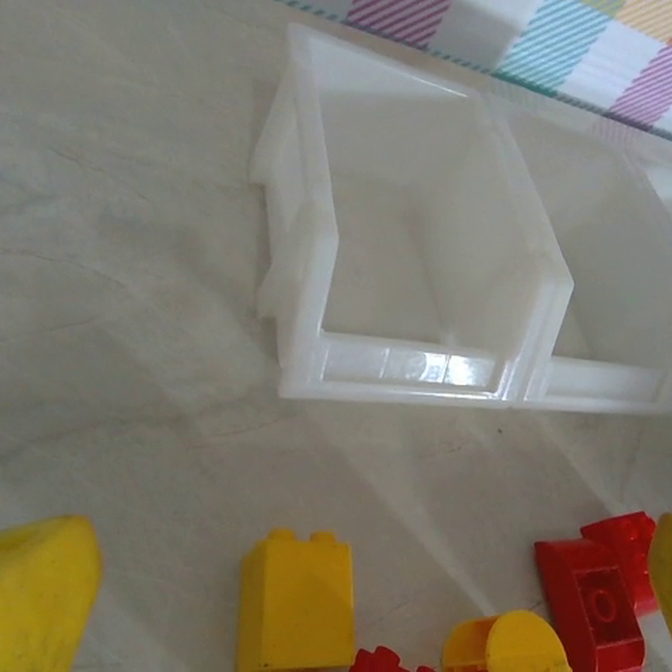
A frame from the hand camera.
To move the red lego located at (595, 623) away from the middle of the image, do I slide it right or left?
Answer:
Right.
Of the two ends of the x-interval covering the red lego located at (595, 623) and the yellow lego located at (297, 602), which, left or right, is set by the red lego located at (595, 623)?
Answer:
Right.
